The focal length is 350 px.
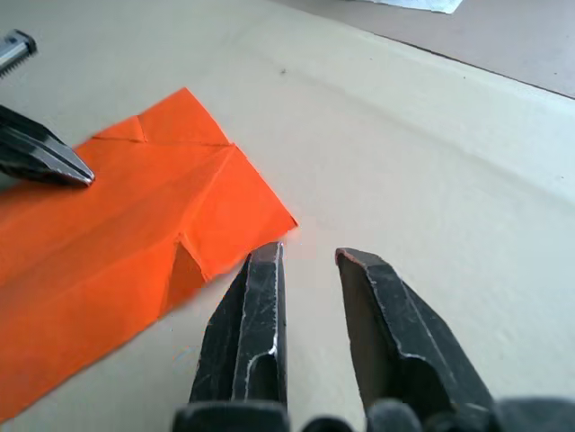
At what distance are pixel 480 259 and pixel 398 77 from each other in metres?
0.114

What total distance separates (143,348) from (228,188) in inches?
3.10

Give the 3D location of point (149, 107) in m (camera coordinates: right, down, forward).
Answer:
(-0.088, -0.068, 0.223)

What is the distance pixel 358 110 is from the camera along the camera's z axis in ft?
0.623

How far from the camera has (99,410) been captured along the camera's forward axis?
0.129m

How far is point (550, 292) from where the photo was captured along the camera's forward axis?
128 millimetres

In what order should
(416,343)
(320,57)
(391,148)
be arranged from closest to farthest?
(416,343), (391,148), (320,57)

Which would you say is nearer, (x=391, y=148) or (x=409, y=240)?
(x=409, y=240)

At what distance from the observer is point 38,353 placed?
0.143 m

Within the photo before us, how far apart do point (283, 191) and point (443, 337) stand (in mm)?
115

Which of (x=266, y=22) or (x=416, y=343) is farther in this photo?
(x=266, y=22)

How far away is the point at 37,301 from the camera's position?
0.501 ft

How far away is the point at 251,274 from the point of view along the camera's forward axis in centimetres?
7.7

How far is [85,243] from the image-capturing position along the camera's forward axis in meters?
0.170

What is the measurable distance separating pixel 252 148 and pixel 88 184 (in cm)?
9.7

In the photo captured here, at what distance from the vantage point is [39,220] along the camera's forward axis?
0.619 feet

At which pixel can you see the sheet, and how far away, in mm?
[135,243], 158 mm

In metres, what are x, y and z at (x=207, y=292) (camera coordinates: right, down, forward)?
(-0.033, 0.033, 0.147)
